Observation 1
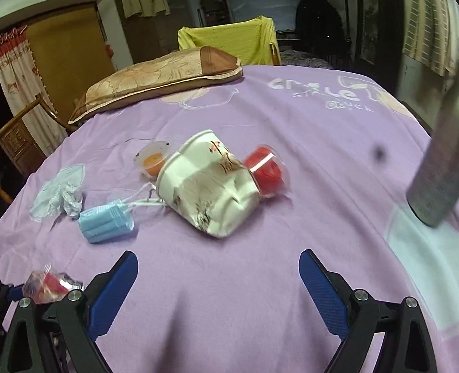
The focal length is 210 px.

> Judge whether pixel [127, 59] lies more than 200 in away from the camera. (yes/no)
no
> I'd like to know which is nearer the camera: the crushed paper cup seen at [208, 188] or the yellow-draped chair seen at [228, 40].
the crushed paper cup
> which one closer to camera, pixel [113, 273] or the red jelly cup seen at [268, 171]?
pixel [113, 273]
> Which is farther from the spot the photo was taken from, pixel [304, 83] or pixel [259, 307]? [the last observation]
pixel [304, 83]
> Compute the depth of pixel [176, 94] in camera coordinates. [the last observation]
20.5 in
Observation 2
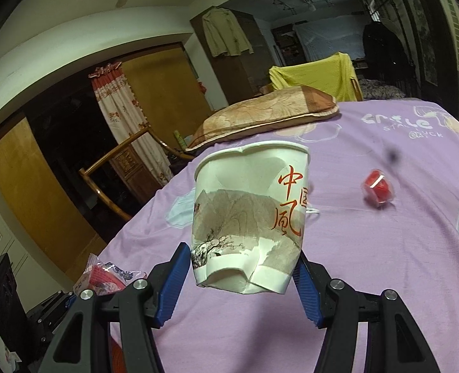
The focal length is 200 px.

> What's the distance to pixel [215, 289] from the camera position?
9.3 in
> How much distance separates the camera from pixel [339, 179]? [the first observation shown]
8.3 in
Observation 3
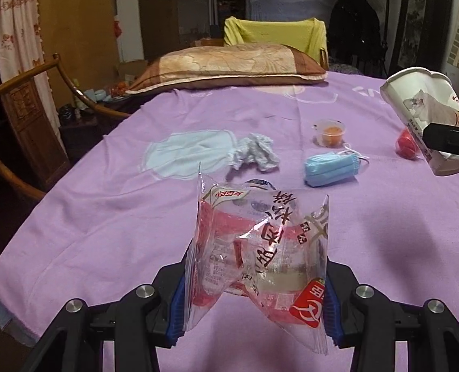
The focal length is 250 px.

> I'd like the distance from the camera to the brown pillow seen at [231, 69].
25.6 in
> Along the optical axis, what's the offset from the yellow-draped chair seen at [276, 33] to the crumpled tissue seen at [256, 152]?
-32.8 in
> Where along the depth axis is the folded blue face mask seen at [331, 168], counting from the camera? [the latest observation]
11.6 in
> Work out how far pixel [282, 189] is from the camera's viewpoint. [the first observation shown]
7.8 in
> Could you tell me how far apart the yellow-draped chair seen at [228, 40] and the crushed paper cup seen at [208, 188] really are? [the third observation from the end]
45.3 in
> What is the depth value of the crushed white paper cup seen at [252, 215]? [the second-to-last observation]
4.3 in
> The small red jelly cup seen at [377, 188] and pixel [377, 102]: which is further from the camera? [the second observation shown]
pixel [377, 102]
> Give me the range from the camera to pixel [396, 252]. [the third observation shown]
8.2 in
